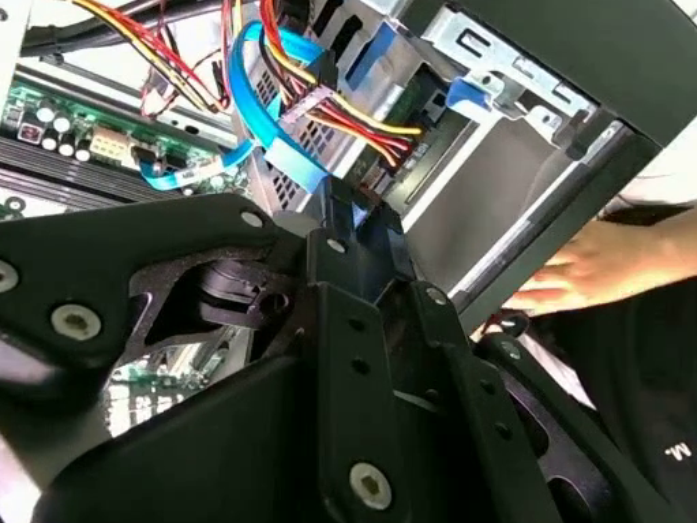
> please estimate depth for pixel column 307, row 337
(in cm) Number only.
9
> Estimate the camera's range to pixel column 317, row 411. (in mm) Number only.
73
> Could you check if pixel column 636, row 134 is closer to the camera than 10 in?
Yes.
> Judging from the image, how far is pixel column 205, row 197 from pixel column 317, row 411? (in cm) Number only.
5
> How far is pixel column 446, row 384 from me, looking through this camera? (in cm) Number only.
10
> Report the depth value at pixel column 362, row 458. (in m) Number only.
0.07
